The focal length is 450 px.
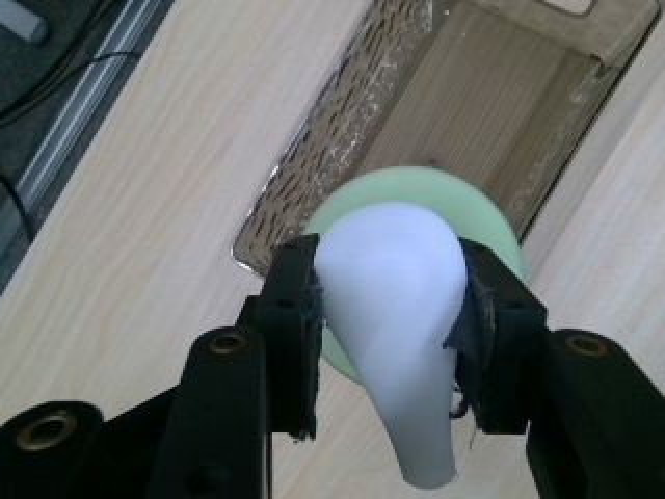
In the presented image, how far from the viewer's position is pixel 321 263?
0.103m

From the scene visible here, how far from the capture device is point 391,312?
92 mm

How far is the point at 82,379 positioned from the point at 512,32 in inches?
17.97

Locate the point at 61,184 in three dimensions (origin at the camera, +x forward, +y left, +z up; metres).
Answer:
(1.120, 0.673, 0.163)

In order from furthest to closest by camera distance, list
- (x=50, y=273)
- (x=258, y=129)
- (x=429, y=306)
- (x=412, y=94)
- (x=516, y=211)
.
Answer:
(x=50, y=273), (x=258, y=129), (x=412, y=94), (x=516, y=211), (x=429, y=306)

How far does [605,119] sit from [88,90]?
1.164 meters

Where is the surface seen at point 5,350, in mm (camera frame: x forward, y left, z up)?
(411, 298, -92)

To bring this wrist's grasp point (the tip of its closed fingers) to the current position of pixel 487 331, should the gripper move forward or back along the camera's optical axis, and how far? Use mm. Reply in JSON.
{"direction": "back", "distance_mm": 31}

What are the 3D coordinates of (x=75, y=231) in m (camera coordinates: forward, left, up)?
(0.404, 0.229, 0.016)

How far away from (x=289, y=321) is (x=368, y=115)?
0.304 m

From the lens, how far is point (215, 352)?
6.9 centimetres

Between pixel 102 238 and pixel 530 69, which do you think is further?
pixel 102 238

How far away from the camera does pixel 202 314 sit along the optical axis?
37.7 centimetres

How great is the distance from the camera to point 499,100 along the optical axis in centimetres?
33.8

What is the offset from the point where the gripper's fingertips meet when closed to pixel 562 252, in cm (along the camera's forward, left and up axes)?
(21.3, -15.6, 0.4)

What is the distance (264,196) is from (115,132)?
7.83 inches

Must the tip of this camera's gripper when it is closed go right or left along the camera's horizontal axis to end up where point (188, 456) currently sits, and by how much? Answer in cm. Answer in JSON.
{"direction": "left", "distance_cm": 2.8}

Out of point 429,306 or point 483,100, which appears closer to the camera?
point 429,306

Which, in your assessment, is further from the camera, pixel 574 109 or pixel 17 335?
pixel 17 335

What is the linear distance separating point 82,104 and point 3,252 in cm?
42.6

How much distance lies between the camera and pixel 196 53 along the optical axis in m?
0.389

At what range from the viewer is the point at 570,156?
10.09 inches

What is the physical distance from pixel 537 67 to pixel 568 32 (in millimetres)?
29

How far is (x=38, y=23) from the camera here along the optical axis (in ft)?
3.615

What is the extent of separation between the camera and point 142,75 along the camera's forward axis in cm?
39.9

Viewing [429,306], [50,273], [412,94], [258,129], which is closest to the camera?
[429,306]

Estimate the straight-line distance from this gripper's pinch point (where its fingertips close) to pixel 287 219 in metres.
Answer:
0.253
